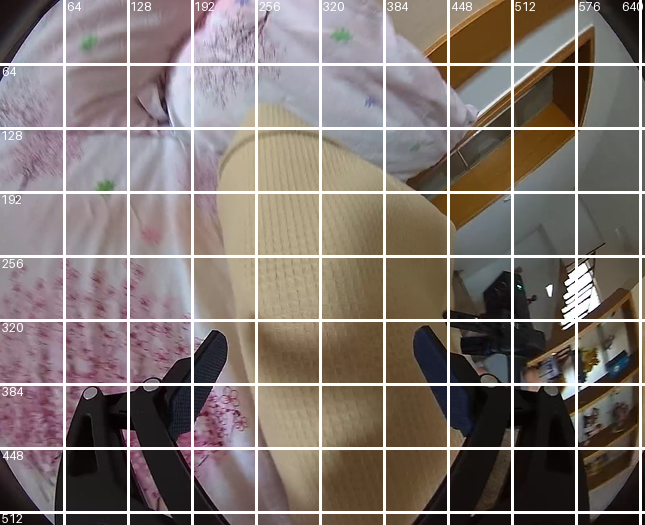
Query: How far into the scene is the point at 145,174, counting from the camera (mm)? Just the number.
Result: 214
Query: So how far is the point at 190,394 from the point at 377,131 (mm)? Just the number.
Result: 373
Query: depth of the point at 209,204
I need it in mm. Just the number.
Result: 252
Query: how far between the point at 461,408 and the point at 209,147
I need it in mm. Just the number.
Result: 361
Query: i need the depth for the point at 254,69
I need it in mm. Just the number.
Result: 218
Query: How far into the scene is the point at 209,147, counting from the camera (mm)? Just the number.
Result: 286
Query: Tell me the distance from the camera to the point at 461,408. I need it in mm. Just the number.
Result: 63
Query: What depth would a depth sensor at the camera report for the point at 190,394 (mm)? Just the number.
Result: 71
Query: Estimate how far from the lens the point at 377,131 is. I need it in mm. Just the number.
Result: 324
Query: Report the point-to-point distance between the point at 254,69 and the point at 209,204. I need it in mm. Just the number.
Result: 171
